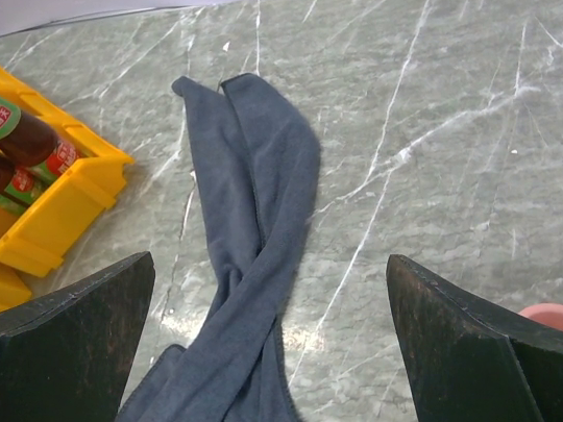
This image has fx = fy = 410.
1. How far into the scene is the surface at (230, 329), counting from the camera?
Roughly 36.0 cm.
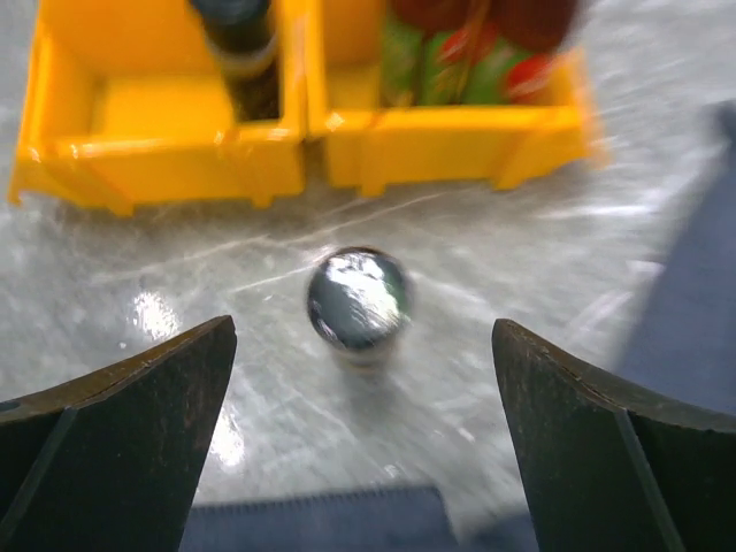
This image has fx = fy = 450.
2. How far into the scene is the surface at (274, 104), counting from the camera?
Roughly 27.0 cm.
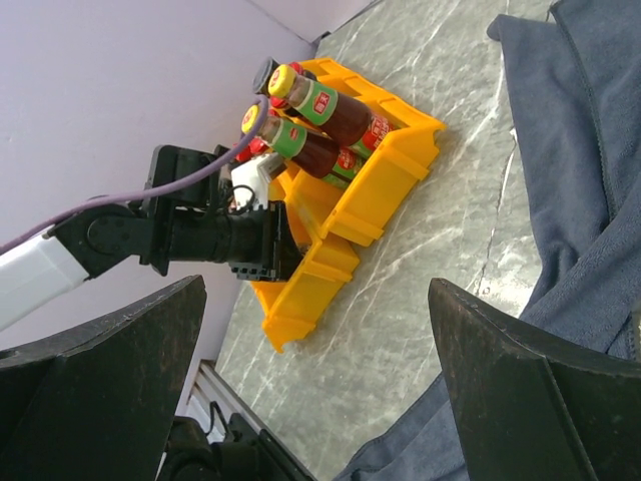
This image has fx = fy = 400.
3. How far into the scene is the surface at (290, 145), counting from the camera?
Roughly 43.8 cm.
